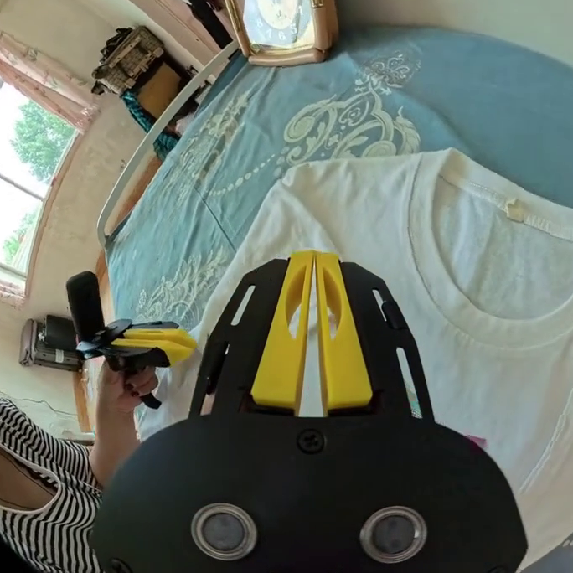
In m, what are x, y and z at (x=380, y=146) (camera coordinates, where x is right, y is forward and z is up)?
(0.159, 0.337, 0.239)

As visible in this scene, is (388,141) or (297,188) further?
(297,188)

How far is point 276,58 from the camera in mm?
592

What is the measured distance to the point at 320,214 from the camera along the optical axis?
382 mm

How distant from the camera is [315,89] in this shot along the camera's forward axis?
0.473m

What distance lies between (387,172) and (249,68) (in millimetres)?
885

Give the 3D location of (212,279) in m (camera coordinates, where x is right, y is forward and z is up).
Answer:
(-0.163, 0.508, 0.014)

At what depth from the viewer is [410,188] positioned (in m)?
0.294

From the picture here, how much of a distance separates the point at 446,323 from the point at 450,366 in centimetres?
5.4

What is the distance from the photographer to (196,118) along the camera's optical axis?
2.833 feet

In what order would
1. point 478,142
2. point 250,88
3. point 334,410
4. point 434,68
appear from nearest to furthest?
point 334,410, point 478,142, point 434,68, point 250,88

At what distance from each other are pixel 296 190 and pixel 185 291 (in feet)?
1.190

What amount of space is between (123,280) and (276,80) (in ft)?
3.087

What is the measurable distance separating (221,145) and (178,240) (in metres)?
0.327

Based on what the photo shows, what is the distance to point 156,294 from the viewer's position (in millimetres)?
657

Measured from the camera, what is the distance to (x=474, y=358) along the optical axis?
220 millimetres

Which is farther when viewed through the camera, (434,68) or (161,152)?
(161,152)

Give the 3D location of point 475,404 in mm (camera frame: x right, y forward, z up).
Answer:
(220, 207, -149)

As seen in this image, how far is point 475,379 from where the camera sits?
21.4 centimetres

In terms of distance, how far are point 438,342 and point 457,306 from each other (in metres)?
0.051

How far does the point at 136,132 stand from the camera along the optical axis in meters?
2.553

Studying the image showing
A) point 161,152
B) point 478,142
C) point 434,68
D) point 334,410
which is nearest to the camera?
point 334,410

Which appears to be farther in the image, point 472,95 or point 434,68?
point 434,68
